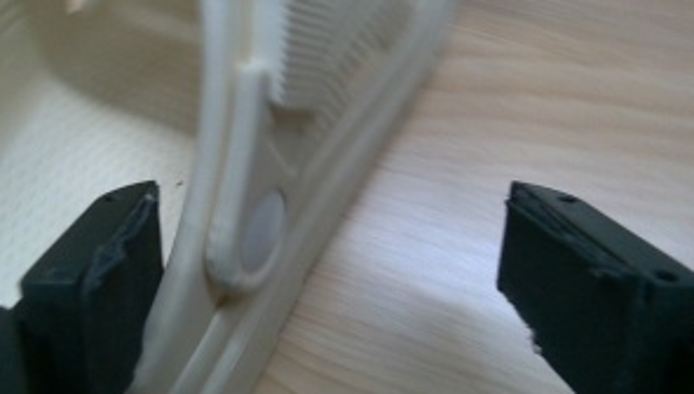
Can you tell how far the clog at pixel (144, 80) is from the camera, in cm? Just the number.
16.7

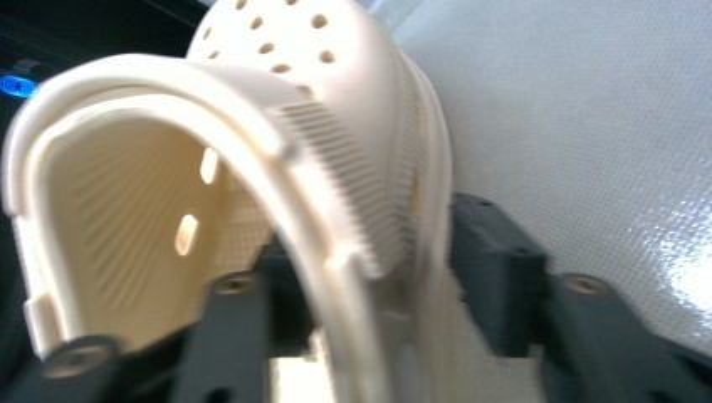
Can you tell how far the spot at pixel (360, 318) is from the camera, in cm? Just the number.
7.1

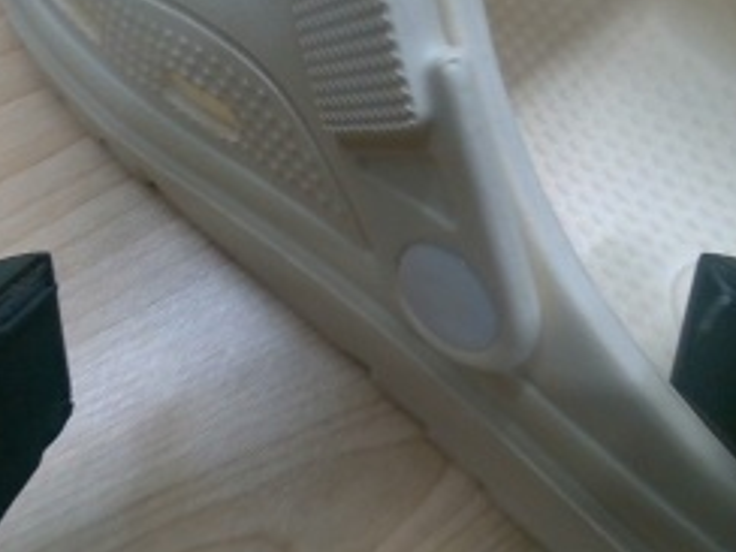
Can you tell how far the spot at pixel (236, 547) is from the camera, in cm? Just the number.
12.0

